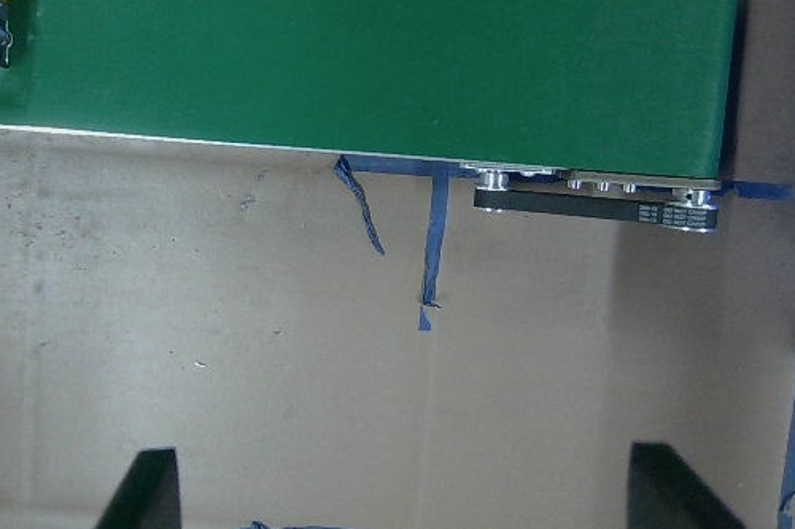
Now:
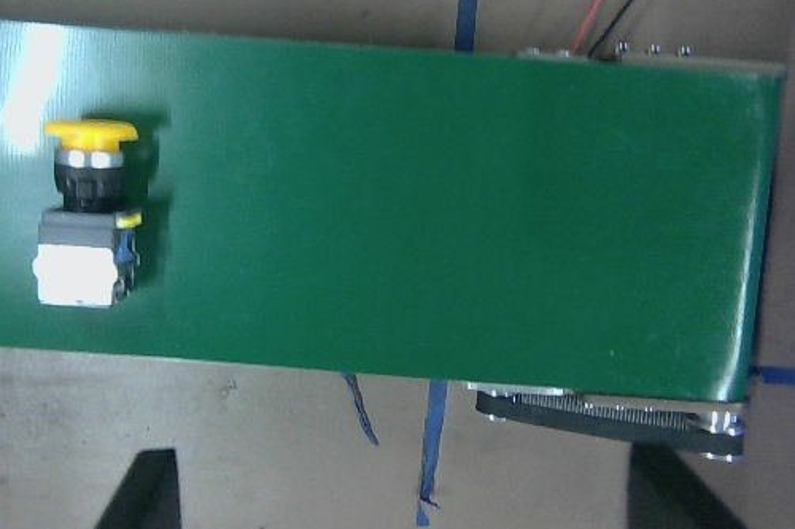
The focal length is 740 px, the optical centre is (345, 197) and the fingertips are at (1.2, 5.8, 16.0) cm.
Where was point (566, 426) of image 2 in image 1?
[556, 210]
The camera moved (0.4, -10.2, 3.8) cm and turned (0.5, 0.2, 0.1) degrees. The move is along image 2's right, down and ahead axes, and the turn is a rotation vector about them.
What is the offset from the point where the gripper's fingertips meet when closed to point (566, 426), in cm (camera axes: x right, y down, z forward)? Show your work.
Match in image 1: (556, 210)
Lens distortion: small
Corrected for the turn = (556, 210) rotated by (-0.5, -0.2, -0.1) degrees = (553, 216)
Disparity in y = 216 - 426 = -210 px
Pixels from centre = 216 - 197 = 19 px
Depth = (focal length · move down - pixels from centre · move ahead) / disparity = (740 · (-10.2) - 19 · 3.8) / (-210) = (-7548 - 72.2) / (-210) = -7620.2 / (-210) = 36.3 cm
Right of the camera = (x - centre x) · depth / focal length = (566 - 345) · 36.3 / 740 = 10.8 cm
Down from the camera = (y - centre y) · depth / focal length = (426 - 197) · 36.3 / 740 = 11.2 cm
Offset = (right, down, depth) - fingertips = (10.8, 11.2, 36.3) - (1.2, 5.8, 16.0) = (9.6, 5.4, 20.3) cm
Between the fingers? no
